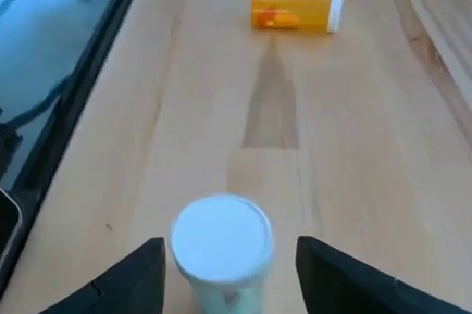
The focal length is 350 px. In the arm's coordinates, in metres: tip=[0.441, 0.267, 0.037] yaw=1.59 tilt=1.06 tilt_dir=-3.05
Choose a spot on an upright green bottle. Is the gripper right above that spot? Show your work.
Upright green bottle: at (222, 261)
Going straight down, the gripper lands at: (237, 250)
Gap right in the picture ≈ -0.004 m
Gap up in the picture ≈ -0.013 m
Picture right, in the arm's axes = (cos(yaw), sin(yaw)) = (cos(1.59), sin(1.59)) = (-0.019, 1.000)
Picture up, in the arm's axes = (-sin(yaw), cos(yaw)) = (-1.000, -0.019)
Move = gap right · picture right + gap up · picture up = -0.004 · (-0.019, 1.000) + (-0.013) · (-1.000, -0.019) = (0.013, -0.004) m
New position = tip + move = (0.441, 0.267) + (0.013, -0.004) = (0.454, 0.263) m
Distance to move = √(0.013² + (-0.004)²) = 0.014 m
Lined up (within 0.02 m)? 0.014 < 0.02, so yes
